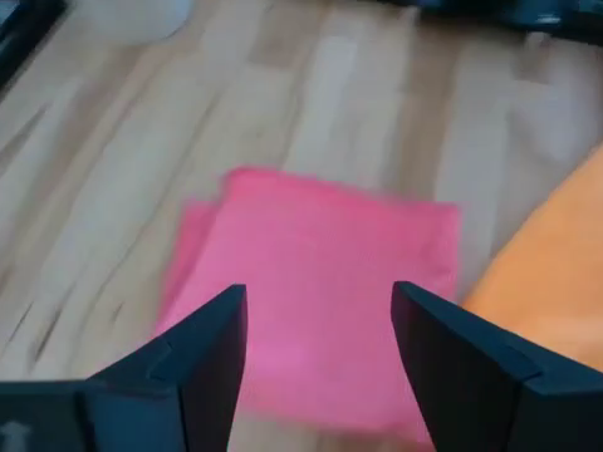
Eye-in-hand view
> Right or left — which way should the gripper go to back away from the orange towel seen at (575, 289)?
left
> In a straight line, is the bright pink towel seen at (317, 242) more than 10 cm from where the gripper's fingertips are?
yes
